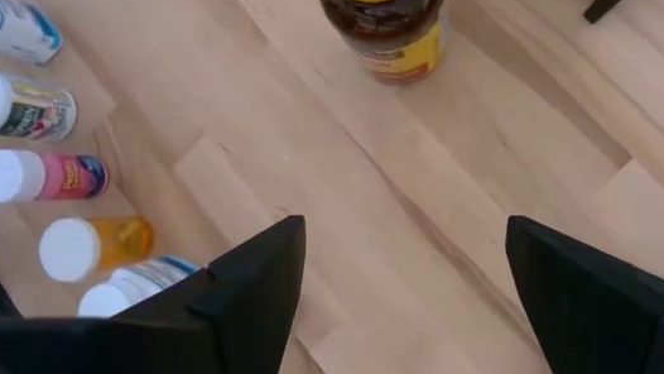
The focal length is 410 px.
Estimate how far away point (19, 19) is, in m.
0.339
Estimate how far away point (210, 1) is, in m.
0.352
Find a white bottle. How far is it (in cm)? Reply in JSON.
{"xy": [14, 30], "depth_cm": 33.6}
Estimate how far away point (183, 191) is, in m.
0.346
